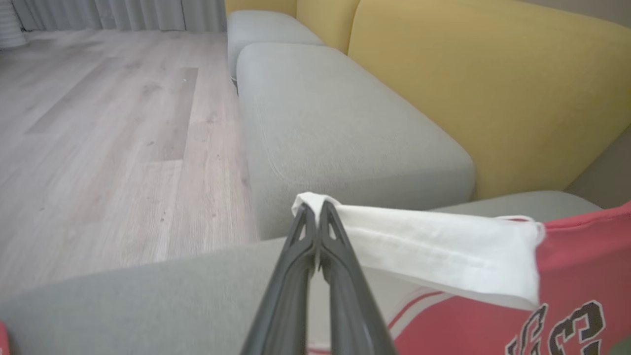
Query: How far from the camera would you say the point at x=132, y=54 is in millimetres? Roughly is fine. Digits only.
Result: 1982
Query: Which of the point at x=199, y=301 or the point at x=497, y=85 is the shorter distance from the camera?
Result: point at x=199, y=301
Query: Estimate the depth separation of the point at x=371, y=40 relative to the point at x=249, y=260. [millimetres] Roughly is fine. Digits only.
Result: 804
Query: is the point at x=252, y=107 nearer to camera compared to the point at x=198, y=138
Result: Yes
